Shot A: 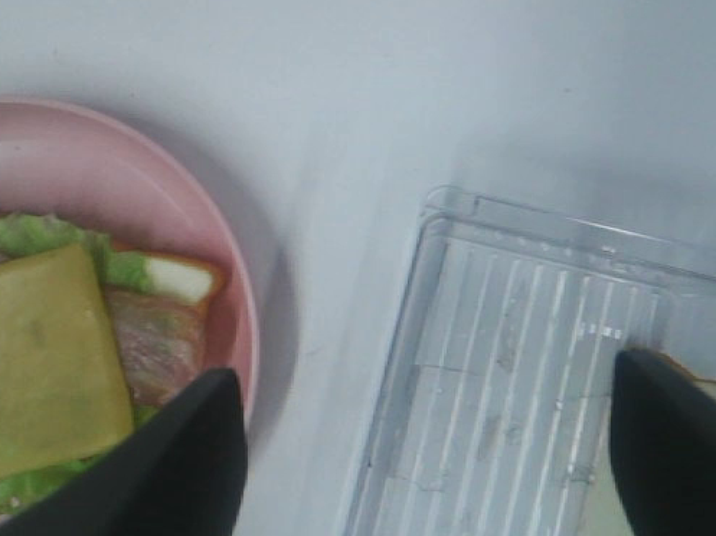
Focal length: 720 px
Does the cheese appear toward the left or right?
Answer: Left.
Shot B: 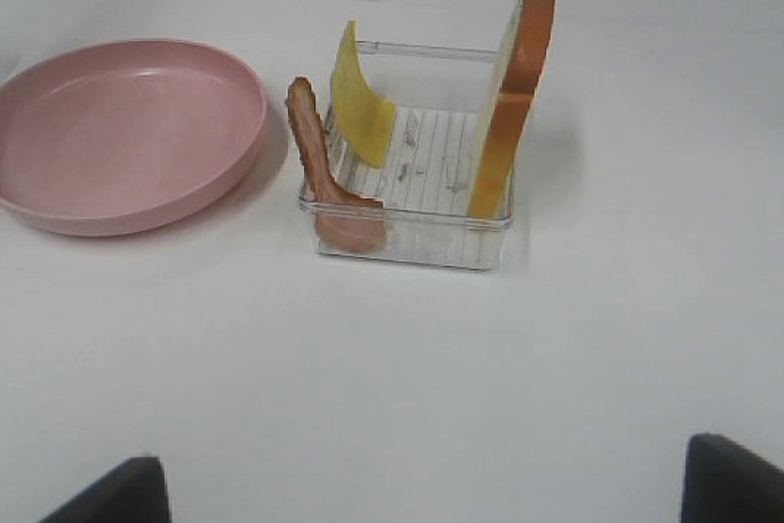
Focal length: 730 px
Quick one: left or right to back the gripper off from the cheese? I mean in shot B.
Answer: Left.
